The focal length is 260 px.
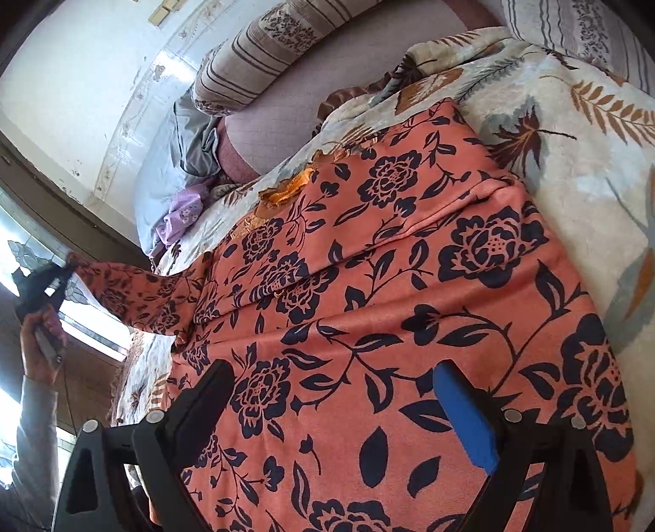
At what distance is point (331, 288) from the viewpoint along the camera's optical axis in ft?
0.717

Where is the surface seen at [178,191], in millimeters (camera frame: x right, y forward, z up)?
(-448, 681, 234)

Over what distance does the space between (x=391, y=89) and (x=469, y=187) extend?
35.3cm

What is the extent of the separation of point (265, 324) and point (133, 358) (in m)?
0.648

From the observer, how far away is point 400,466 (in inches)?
3.97

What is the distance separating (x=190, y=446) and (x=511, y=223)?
198mm

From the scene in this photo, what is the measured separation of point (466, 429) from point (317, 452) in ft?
0.336

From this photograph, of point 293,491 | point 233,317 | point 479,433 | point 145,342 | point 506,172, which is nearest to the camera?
point 479,433

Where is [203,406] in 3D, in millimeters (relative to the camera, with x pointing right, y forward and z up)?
(-46, 77, -50)

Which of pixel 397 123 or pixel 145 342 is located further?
pixel 145 342

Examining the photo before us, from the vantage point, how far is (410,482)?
0.092 metres

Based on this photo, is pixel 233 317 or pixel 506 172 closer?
pixel 506 172

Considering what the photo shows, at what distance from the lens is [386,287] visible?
185 mm

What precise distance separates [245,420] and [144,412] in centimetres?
34.3

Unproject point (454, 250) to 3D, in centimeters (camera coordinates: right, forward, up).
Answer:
(8.6, 16.2, 1.2)

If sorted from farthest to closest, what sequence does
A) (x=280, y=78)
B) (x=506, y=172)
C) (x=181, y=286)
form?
(x=280, y=78) → (x=181, y=286) → (x=506, y=172)

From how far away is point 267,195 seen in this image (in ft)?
1.380

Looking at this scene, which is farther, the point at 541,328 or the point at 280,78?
the point at 280,78

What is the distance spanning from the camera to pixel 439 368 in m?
0.097

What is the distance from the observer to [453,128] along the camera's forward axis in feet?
0.686

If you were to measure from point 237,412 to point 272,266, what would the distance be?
0.529 feet

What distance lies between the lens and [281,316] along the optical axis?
24.2 centimetres

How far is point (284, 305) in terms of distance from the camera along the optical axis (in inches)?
9.75
